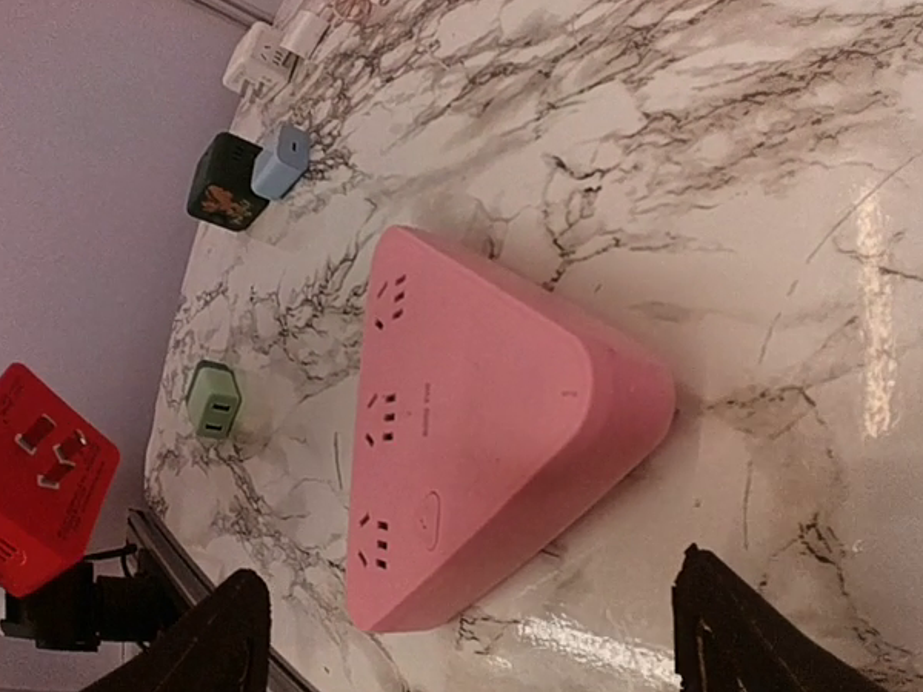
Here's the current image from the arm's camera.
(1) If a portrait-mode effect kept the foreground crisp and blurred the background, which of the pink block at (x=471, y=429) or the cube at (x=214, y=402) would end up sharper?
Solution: the pink block
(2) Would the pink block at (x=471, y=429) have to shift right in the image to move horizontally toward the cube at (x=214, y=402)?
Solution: no
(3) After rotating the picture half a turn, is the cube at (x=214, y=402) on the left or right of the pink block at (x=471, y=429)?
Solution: right
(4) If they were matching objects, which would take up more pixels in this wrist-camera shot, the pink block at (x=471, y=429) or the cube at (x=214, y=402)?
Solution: the pink block
